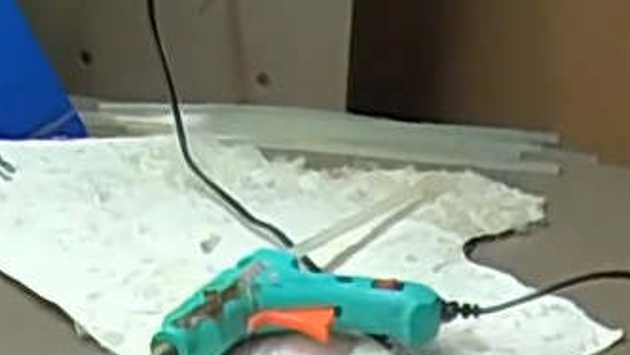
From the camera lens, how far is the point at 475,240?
2.178 ft

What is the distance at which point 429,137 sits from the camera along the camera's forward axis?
0.866m

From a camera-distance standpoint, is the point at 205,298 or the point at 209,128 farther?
the point at 209,128

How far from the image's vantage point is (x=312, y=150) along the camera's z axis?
832 mm

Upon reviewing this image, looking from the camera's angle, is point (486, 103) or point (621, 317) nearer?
point (621, 317)

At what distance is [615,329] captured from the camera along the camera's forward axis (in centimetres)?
55.5

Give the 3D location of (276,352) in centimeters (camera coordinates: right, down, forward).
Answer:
(-1.8, 8.0, 50.6)

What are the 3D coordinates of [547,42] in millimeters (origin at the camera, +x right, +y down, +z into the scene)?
(219, -127, 1058)

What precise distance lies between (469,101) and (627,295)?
556 mm

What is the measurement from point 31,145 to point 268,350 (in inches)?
11.82

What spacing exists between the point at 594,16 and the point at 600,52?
37 millimetres

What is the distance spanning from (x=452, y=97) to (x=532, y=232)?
428 millimetres

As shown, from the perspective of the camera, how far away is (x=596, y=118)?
3.437ft

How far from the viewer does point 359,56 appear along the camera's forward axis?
103.3 cm

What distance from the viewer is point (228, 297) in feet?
1.651

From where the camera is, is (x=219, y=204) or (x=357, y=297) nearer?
(x=357, y=297)

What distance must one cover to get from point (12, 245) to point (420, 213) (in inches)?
9.83

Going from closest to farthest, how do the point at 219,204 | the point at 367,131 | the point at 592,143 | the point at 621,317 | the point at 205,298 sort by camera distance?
the point at 205,298
the point at 621,317
the point at 219,204
the point at 367,131
the point at 592,143

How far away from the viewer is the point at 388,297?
511mm

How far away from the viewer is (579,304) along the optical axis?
0.576 meters

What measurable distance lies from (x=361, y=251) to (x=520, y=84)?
46.9 cm

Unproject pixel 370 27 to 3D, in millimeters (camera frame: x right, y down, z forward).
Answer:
(51, -135, 1013)

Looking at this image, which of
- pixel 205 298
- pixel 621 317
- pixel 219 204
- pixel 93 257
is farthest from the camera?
pixel 219 204
